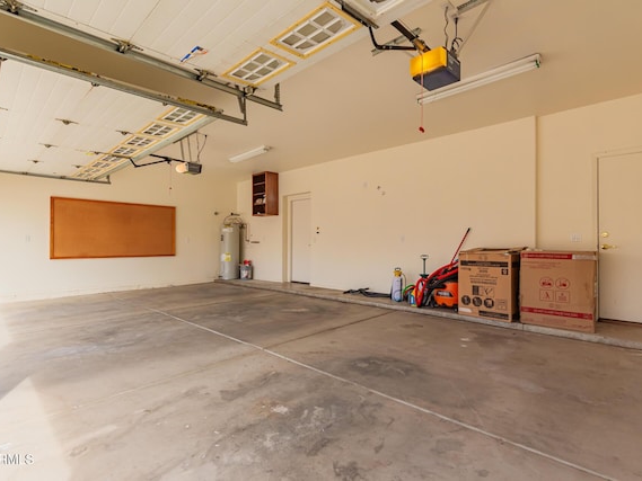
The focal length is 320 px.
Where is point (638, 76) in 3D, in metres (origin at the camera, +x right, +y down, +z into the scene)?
(3.53, -1.84, 3.64)

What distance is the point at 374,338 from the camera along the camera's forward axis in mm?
3844

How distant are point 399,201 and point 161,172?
607 cm

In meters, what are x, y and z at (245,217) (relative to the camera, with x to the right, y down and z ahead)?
(-2.30, -0.68, 9.65)

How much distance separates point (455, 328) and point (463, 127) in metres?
3.18

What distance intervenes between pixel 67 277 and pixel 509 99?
8816mm

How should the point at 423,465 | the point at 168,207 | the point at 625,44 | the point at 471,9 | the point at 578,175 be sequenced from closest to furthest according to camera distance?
the point at 423,465 → the point at 471,9 → the point at 625,44 → the point at 578,175 → the point at 168,207

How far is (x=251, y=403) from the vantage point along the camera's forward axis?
2.28 m

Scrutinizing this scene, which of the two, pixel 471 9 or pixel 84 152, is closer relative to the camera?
pixel 471 9

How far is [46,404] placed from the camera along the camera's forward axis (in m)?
2.26

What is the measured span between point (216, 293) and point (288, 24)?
622 cm

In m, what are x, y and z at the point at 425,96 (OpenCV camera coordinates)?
(1.28, -1.76, 3.93)

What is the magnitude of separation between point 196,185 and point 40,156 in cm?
419

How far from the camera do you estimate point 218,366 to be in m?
2.97

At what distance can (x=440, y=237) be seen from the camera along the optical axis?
567cm

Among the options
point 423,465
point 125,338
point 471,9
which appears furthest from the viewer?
point 125,338

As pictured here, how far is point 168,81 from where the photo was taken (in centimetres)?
342

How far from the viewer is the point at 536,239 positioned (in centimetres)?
480

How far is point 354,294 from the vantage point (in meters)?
6.47

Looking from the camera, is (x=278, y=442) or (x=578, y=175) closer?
(x=278, y=442)

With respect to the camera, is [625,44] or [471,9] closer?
[471,9]

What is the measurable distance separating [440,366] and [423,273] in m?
2.95

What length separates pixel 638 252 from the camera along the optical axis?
4154 millimetres
